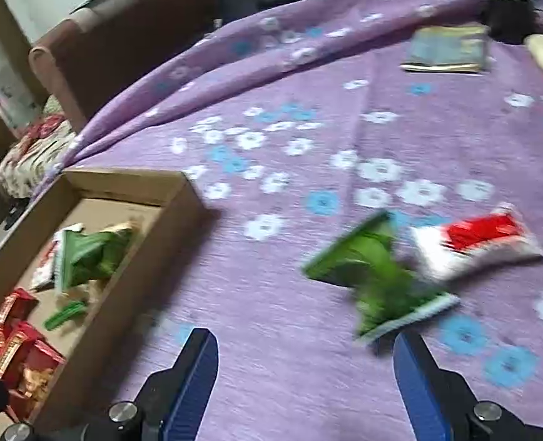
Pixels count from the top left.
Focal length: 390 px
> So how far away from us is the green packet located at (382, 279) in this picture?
0.158m.
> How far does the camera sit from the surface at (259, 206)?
0.268m.
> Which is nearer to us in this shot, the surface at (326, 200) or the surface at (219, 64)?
The surface at (326, 200).
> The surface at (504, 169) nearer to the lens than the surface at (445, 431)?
No.
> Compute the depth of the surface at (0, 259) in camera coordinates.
0.315m.
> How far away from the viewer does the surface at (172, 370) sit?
0.091m.
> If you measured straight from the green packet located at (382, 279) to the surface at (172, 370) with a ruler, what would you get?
0.100m.
